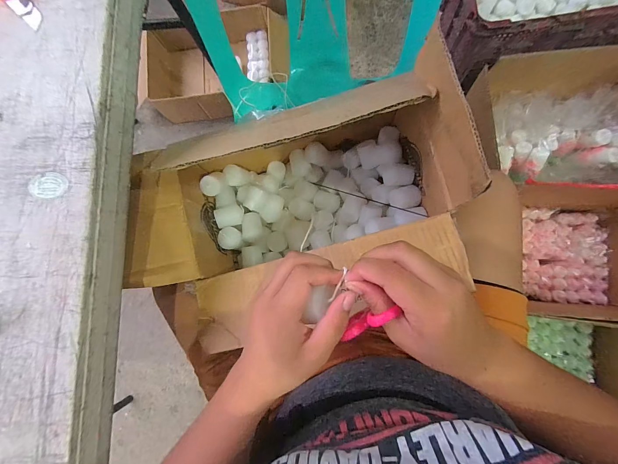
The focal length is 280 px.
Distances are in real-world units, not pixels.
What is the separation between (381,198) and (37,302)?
45.7cm

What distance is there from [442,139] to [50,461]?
0.51m

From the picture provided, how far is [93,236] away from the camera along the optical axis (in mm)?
279

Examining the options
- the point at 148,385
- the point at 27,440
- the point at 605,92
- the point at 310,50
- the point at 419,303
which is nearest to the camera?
the point at 419,303

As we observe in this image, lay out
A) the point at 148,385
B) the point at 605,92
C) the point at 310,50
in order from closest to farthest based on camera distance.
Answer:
the point at 310,50
the point at 605,92
the point at 148,385

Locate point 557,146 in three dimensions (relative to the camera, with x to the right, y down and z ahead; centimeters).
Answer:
(62.7, -21.5, 71.8)

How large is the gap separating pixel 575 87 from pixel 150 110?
4.339 ft

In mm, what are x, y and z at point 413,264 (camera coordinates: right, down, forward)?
(74, 23, 201)

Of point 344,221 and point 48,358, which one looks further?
point 344,221

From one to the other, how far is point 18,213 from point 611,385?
1189mm

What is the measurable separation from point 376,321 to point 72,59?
15.63 inches

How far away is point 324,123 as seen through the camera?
1.088 ft

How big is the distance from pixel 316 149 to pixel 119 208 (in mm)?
336

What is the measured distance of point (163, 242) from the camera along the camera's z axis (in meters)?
0.38

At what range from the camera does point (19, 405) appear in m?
0.26

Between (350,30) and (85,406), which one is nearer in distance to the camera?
(85,406)

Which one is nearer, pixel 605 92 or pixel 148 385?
pixel 605 92

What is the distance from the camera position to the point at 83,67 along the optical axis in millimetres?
296

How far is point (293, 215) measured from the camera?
538mm

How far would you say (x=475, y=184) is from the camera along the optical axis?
0.949 ft

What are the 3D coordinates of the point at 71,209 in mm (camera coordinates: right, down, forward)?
(-231, -22, 277)

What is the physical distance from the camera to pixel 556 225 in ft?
2.48

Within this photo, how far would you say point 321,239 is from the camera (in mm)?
512
